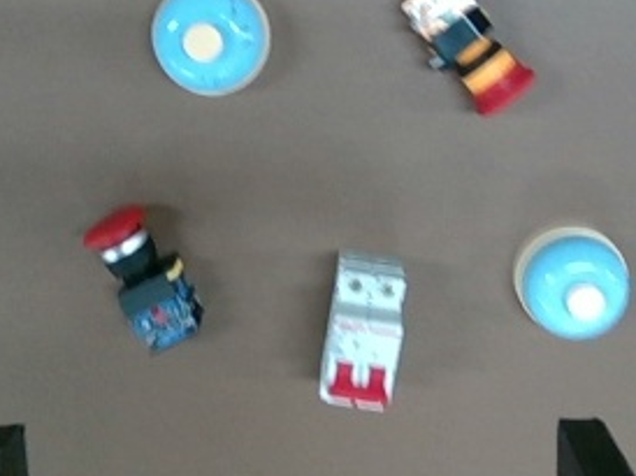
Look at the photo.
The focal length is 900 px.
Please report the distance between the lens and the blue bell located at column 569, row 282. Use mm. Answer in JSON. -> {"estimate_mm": 493}
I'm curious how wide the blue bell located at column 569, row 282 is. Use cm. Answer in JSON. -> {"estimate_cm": 6.4}
